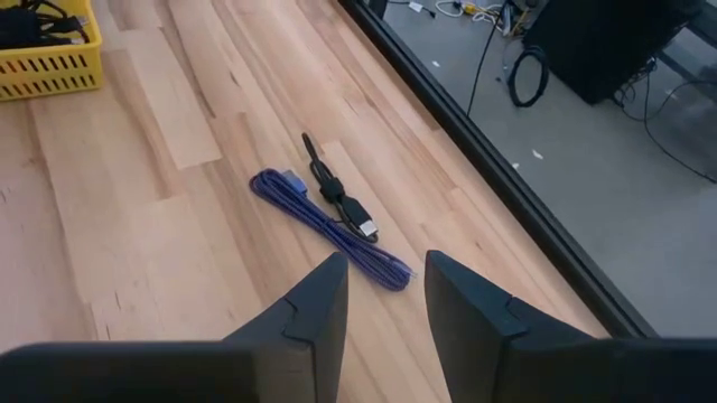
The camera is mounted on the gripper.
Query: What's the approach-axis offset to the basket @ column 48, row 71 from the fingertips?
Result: around 9.4 in
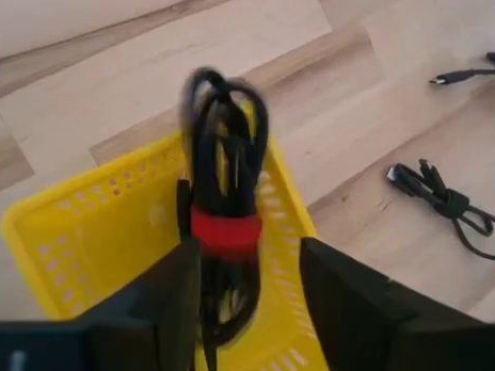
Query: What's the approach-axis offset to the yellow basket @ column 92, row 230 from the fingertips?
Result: around 2.7 in
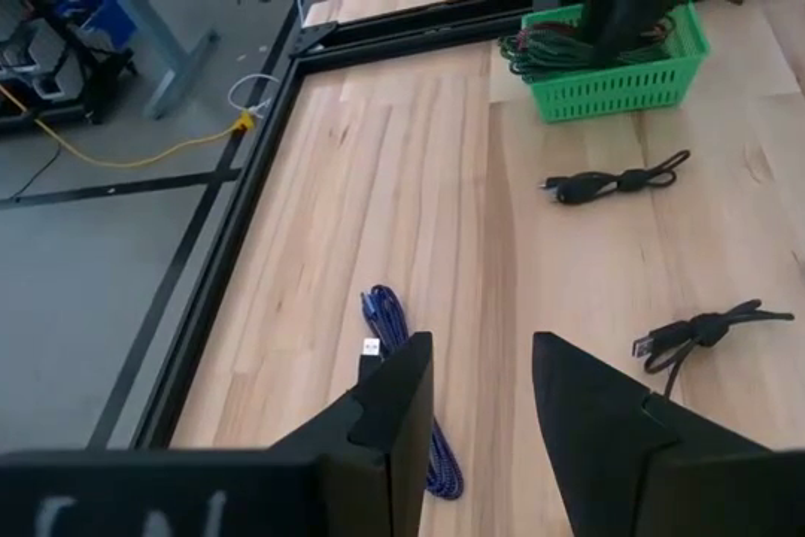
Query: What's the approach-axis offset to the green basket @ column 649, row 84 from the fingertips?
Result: around 14.0 in
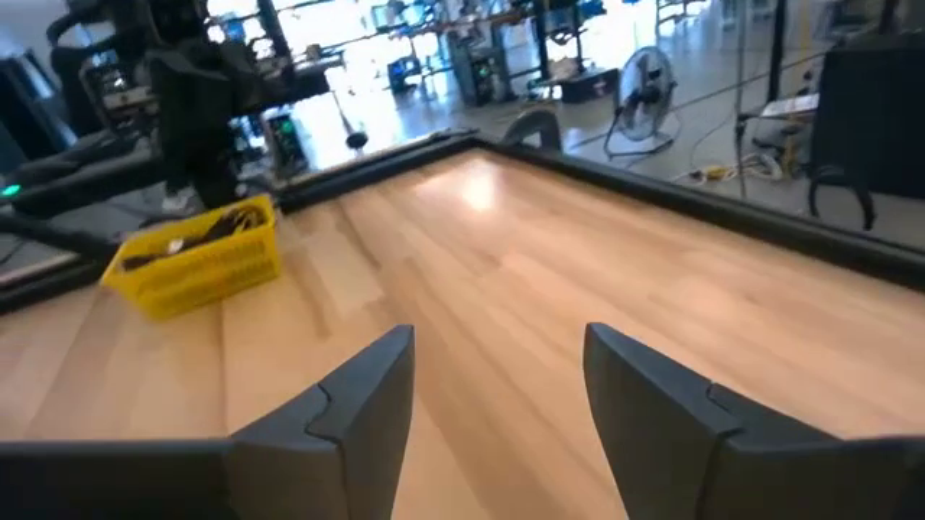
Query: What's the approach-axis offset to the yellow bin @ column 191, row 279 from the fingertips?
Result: around 12.0 in
